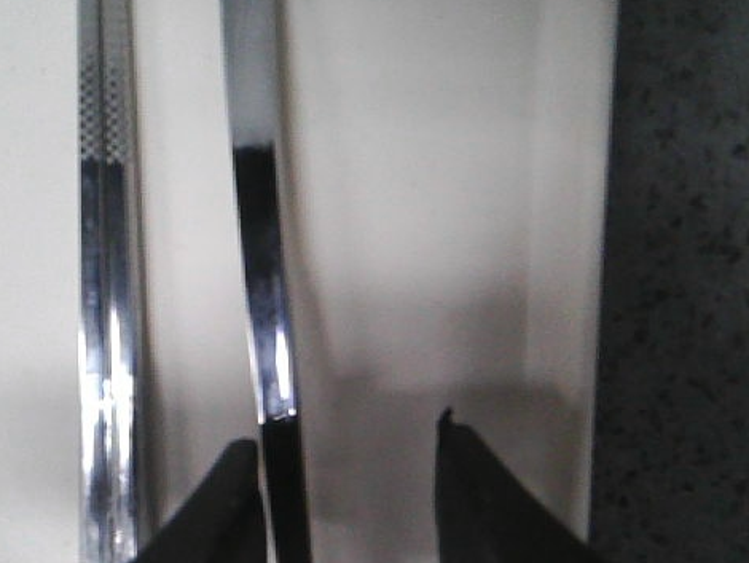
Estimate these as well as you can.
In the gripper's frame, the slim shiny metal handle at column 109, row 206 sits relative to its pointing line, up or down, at 3.5 centimeters up.
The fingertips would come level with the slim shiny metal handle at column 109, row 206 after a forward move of 3.0 centimeters.
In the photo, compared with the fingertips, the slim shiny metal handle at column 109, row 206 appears higher.
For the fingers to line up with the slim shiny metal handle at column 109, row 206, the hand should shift 4.2 centimeters left.
